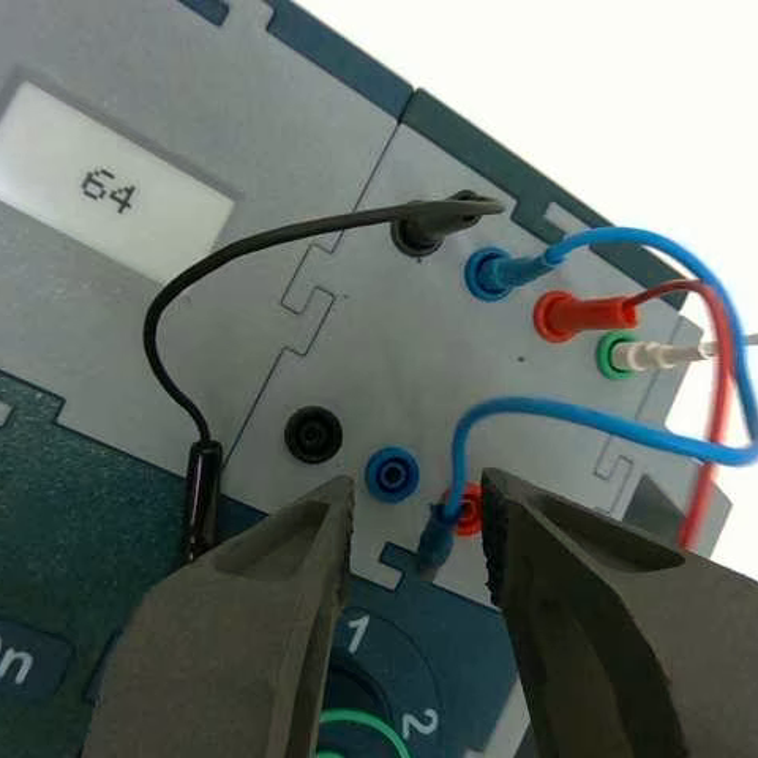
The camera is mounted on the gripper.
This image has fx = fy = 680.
Q: What's the distance to the empty blue socket from the camera position?
A. 26.7 centimetres
B. 17.1 centimetres
A: B. 17.1 centimetres
Q: What would you say the width of the empty blue socket is?
A: 1.4 centimetres
